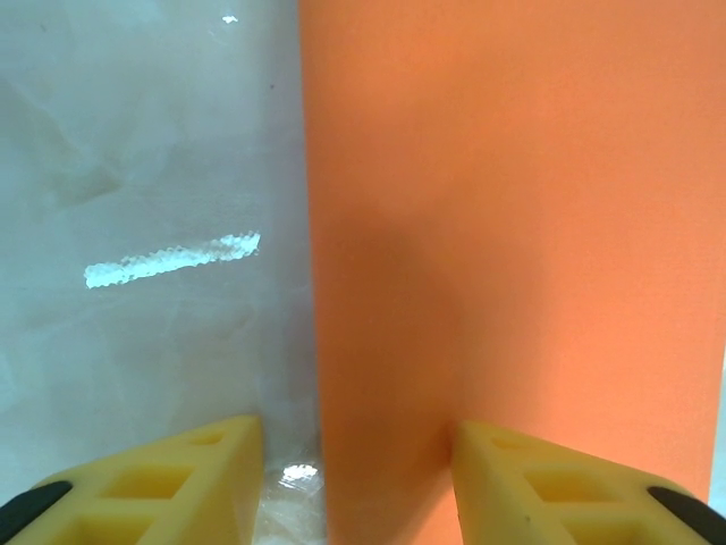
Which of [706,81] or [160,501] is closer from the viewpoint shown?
[160,501]

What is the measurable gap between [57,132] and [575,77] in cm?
9.5

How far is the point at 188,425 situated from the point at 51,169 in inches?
2.16

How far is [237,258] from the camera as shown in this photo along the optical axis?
0.279ft

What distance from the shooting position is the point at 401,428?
0.094 m

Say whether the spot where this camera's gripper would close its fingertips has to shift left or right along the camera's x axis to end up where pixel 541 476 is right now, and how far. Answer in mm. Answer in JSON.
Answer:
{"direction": "right", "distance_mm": 29}

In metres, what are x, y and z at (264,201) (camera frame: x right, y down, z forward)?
(-0.017, -0.014, 0.083)

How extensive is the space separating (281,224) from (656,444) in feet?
0.316

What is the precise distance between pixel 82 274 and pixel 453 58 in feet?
0.260

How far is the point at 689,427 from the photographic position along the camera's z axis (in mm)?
100

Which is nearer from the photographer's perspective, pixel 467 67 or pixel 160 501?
pixel 160 501

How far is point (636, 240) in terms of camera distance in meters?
0.090

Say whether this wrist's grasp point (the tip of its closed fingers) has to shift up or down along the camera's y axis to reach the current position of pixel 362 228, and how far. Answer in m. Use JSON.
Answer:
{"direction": "up", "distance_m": 0.043}

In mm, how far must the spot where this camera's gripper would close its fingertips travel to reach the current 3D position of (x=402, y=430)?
9

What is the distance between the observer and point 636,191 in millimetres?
88

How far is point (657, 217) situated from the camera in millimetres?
90

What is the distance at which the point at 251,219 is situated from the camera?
84 millimetres

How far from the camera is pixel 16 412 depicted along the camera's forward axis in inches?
3.44

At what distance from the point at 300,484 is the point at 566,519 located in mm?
57

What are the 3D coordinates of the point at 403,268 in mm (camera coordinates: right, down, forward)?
(9, -2, 87)

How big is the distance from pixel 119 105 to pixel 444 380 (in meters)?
0.080

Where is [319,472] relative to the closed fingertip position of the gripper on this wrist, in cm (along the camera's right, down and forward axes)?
(-0.9, 0.8, 0.2)

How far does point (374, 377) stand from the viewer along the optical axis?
9.1 cm

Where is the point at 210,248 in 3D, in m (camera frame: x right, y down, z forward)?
(-0.027, -0.005, 0.084)
